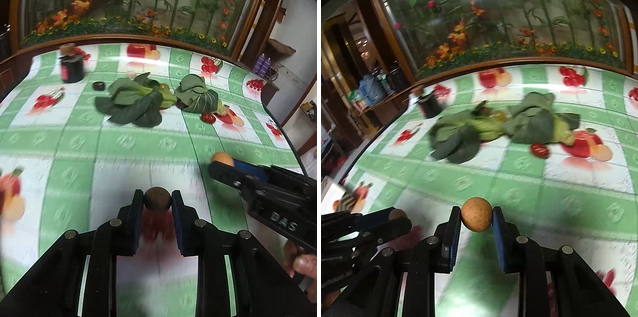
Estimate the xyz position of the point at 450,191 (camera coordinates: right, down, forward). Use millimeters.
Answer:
(-37, 43, 188)

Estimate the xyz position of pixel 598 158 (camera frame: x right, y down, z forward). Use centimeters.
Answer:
(16.8, -0.6, 16.3)

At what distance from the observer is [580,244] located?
0.103 metres

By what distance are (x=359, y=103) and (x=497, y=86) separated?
6.386 feet

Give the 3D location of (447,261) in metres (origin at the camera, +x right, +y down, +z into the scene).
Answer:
(-0.016, 0.052, 0.063)

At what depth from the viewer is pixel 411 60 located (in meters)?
1.066

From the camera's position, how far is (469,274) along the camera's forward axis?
4.38 inches

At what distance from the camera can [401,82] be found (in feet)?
3.721

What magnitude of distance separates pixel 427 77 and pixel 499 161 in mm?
1295

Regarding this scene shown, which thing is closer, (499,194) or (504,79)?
(499,194)

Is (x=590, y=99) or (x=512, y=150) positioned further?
(x=590, y=99)

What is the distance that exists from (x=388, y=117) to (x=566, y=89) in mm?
1625

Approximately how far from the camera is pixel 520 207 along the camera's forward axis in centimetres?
15.0

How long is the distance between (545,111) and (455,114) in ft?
0.492

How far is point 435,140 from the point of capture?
0.913ft

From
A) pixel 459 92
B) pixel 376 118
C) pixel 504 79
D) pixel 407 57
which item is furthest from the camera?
pixel 376 118

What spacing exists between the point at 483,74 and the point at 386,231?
15.32 inches

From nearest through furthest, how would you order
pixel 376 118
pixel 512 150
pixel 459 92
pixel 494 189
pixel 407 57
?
pixel 494 189 < pixel 512 150 < pixel 459 92 < pixel 407 57 < pixel 376 118

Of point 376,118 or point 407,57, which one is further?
point 376,118

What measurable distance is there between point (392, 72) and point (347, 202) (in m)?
1.322

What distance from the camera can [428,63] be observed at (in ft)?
3.514

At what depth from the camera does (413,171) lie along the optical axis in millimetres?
240

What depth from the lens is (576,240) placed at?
106 millimetres
